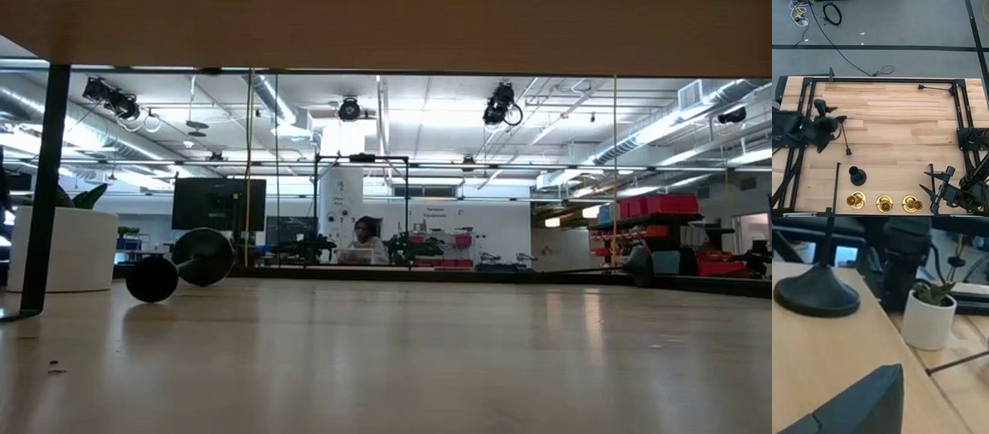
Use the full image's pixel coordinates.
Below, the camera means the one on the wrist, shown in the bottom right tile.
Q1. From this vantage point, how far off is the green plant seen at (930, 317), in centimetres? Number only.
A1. 63.1

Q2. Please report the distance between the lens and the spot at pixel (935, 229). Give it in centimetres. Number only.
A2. 113.1

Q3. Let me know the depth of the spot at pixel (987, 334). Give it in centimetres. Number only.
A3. 75.6

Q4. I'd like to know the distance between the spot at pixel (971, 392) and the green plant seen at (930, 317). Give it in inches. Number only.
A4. 5.3

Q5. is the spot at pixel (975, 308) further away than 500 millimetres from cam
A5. yes

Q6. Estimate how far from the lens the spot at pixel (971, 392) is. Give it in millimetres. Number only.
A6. 560

